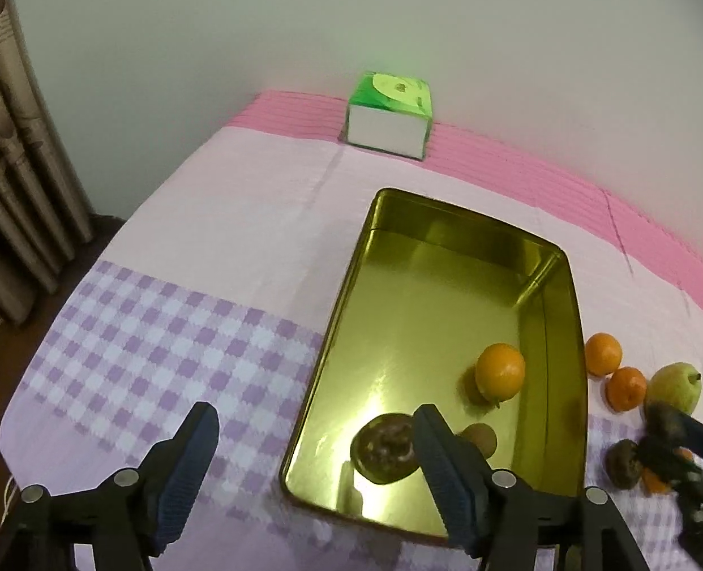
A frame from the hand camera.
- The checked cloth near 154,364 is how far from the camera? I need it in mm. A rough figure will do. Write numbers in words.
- two hundred five millimetres
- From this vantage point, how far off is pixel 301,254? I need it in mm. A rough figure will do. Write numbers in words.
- two hundred seventy-seven millimetres
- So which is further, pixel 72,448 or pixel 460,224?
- pixel 460,224
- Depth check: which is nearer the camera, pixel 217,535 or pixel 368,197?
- pixel 217,535
